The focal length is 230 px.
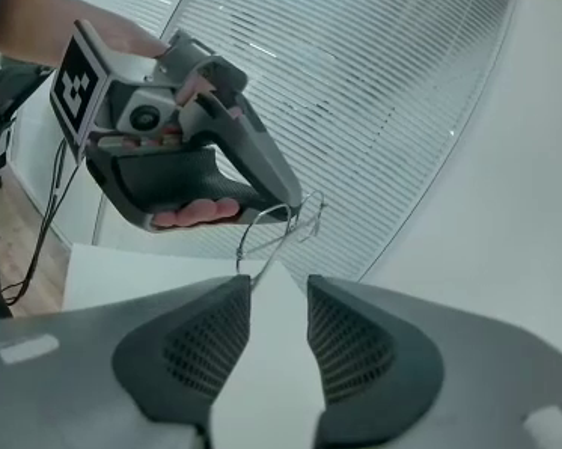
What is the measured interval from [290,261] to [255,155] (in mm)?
628

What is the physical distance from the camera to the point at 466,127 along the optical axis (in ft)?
1.69

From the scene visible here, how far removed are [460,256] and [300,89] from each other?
2.081ft

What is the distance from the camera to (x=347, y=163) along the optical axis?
2.024 ft

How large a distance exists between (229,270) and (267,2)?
29.91 inches

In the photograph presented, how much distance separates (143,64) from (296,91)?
0.57m

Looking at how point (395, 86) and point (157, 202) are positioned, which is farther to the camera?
point (395, 86)

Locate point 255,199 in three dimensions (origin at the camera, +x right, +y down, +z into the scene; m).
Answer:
(-0.016, -0.016, 0.145)

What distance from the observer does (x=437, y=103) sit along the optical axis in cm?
51.5

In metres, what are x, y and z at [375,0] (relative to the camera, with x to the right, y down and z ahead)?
(0.281, -0.611, 0.415)

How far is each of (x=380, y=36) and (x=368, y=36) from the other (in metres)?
0.04

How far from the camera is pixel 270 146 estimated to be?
14.0 cm

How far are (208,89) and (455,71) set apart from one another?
2.437 feet

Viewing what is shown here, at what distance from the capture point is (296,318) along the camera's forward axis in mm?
540

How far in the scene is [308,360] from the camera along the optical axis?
461 millimetres

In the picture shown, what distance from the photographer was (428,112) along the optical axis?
529 millimetres

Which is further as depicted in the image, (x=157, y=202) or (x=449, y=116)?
(x=449, y=116)

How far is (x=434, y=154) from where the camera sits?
0.57m

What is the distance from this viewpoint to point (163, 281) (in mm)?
438

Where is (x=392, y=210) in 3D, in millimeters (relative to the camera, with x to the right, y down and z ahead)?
(334, -32, 652)

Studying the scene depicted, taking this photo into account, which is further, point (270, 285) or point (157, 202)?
point (270, 285)
